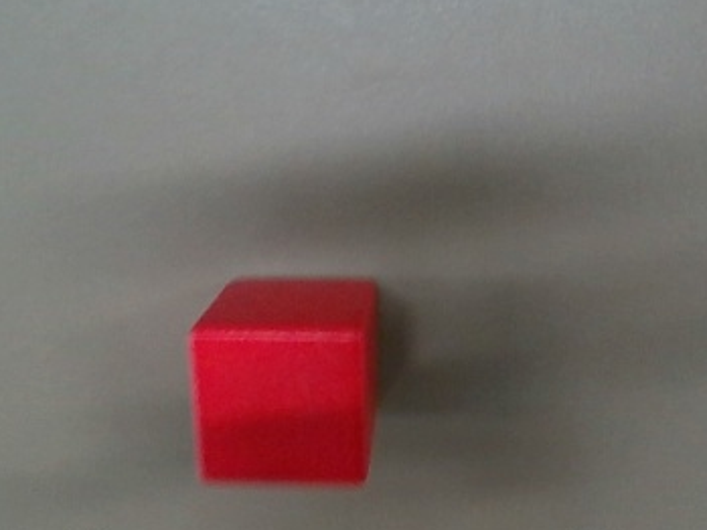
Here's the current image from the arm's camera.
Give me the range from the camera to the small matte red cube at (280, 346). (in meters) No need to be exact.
Around 0.20 m.

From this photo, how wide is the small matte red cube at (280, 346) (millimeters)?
I'd put it at 47 mm.

